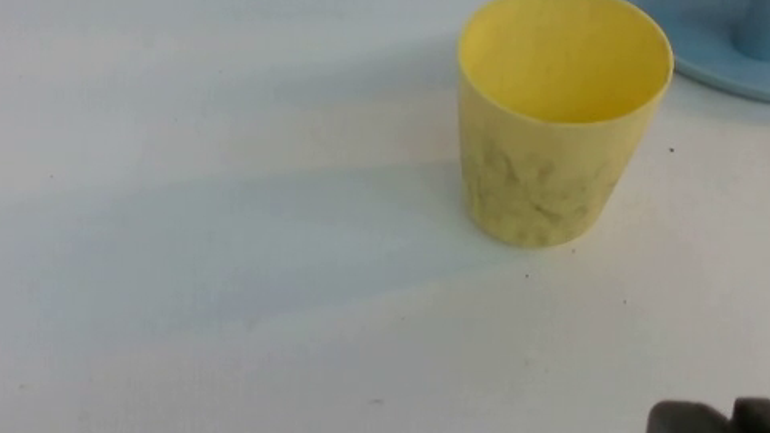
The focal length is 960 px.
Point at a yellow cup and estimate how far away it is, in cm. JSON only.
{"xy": [564, 64], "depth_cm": 40.2}
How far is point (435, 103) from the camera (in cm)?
46.9
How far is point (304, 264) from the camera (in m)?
0.408
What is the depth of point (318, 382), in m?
0.372
